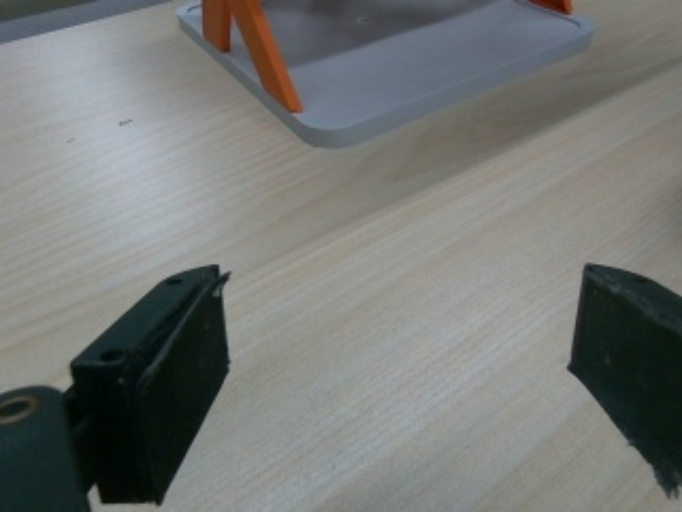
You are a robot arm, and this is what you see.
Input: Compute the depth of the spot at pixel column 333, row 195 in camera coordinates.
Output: Approximately 22.6 cm
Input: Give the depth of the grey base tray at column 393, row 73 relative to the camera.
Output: Approximately 29.5 cm
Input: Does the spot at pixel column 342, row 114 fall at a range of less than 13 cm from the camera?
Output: No
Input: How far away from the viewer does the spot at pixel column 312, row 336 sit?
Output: Approximately 17.0 cm
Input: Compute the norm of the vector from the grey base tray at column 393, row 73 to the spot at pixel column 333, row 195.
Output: Approximately 11.7 cm
